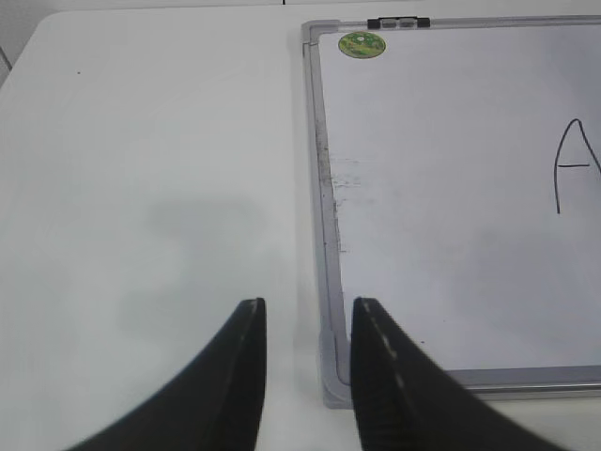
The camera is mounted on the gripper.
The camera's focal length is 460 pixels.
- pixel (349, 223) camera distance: 39.2 cm
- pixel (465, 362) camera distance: 31.8 cm
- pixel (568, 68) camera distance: 51.9 cm
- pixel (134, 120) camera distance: 48.3 cm
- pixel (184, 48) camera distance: 56.4 cm
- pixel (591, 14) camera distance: 59.3 cm
